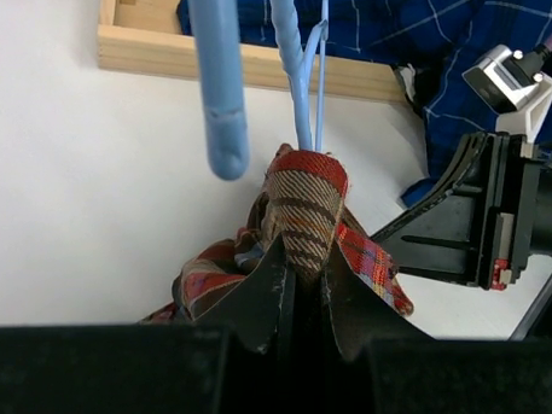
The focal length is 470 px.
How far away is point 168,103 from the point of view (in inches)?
19.94

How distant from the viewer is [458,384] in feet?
0.103

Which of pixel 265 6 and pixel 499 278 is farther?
pixel 265 6

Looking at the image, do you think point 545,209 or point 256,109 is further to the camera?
point 256,109

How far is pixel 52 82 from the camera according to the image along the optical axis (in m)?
0.480

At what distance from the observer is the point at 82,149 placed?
46.0cm

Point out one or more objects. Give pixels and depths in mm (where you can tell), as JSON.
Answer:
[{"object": "hanger", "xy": [282, 1]}, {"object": "shirt", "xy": [309, 200], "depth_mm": 116}]

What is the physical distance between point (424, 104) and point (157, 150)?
32.2 cm

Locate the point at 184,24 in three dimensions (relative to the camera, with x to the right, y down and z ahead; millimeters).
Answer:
(-105, -208, 534)

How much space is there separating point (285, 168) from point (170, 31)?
1.572 feet

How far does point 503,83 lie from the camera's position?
0.971 feet

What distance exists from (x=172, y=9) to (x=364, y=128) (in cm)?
27.0

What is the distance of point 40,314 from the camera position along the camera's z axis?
393 mm

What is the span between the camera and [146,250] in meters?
0.437

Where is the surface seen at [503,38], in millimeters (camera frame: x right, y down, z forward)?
(215, -160, 425)

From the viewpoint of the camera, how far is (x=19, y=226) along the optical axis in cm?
41.6

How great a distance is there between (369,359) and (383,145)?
0.552m

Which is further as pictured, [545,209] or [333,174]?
[545,209]
